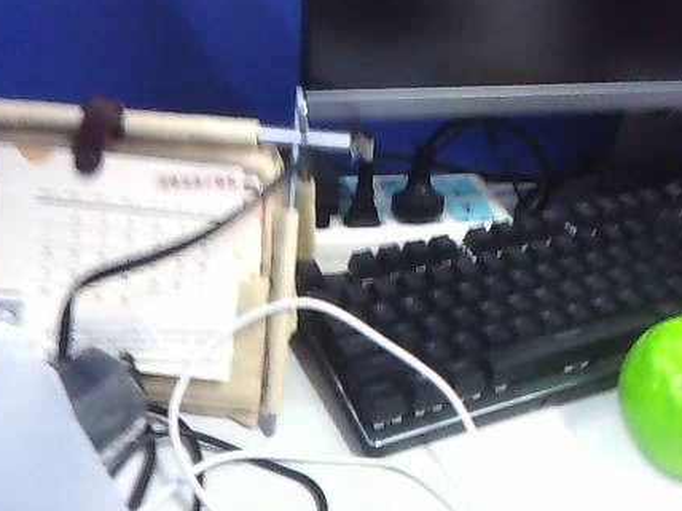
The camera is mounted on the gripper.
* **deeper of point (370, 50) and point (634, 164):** Point (634, 164)
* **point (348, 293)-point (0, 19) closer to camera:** Point (348, 293)
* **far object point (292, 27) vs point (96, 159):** Point (292, 27)
